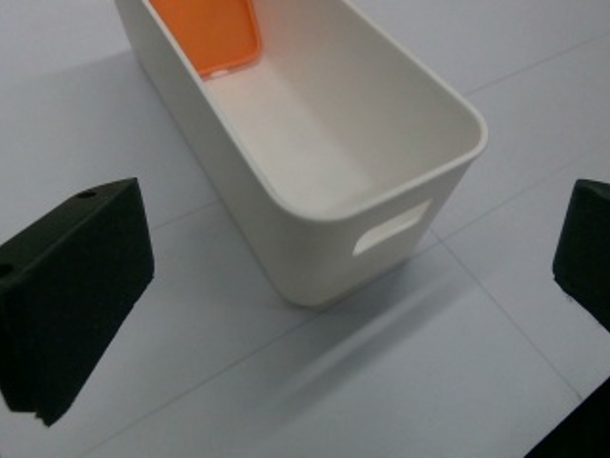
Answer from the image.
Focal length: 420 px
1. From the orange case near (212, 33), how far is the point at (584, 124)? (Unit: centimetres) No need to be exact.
Close to 29 centimetres.
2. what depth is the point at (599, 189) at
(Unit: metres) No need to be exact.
Roughly 0.08 metres.
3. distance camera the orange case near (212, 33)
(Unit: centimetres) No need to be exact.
The camera is 31 centimetres from the orange case near (212, 33).
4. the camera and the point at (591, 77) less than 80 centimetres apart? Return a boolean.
True
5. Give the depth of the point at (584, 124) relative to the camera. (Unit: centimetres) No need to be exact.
That's 31 centimetres.
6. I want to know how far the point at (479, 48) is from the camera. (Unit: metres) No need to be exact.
It's about 0.36 metres away.
